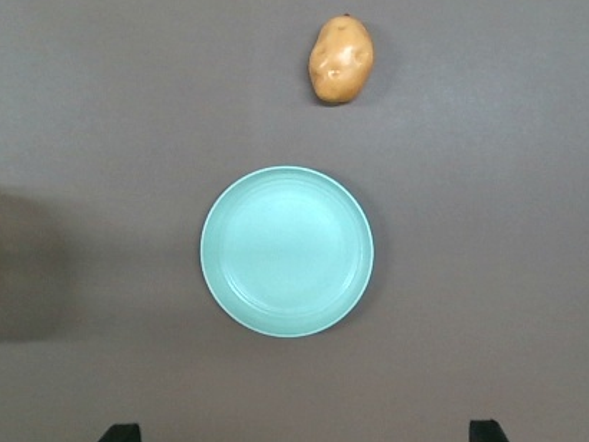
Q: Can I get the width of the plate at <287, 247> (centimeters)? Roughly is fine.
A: roughly 20 cm
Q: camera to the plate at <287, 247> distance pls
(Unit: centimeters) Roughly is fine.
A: roughly 65 cm
